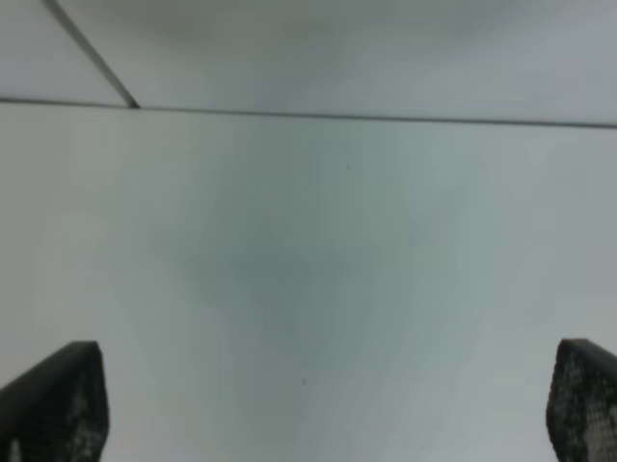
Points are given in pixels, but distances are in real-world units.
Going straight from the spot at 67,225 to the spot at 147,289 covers 5.6 cm.
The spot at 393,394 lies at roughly 31.0 cm from the camera.
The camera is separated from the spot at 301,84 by 28.6 cm.
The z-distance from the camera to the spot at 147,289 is 31.7 cm.
